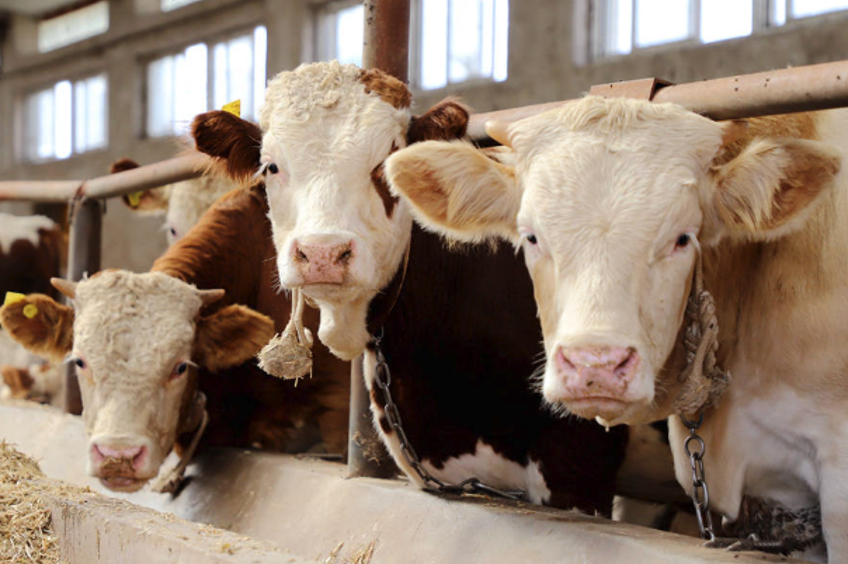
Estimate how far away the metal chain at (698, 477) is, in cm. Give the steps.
Edge pixels: (692, 418), (705, 539)
Physical span: about 27.2 cm
Span in pixels = sqrt((705 - 692)^2 + (539 - 418)^2) = 122 px
Focal length: about 1060 px
Depth = focal length * physical span / span in pixels = 1060 * 27.2 / 122 = 236.3 cm
